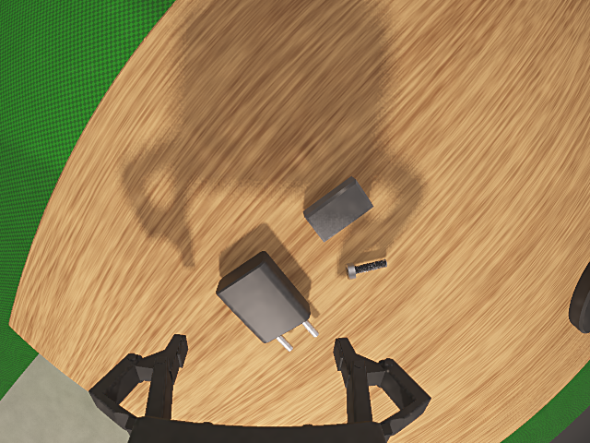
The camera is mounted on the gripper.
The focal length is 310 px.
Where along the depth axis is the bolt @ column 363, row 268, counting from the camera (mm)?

170 mm

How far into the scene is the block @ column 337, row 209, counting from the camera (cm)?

15.2 cm

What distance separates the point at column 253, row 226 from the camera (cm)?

16.5 cm

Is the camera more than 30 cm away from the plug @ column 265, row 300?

no

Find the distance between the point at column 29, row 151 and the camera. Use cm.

95.5 cm

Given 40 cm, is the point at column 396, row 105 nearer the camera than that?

yes

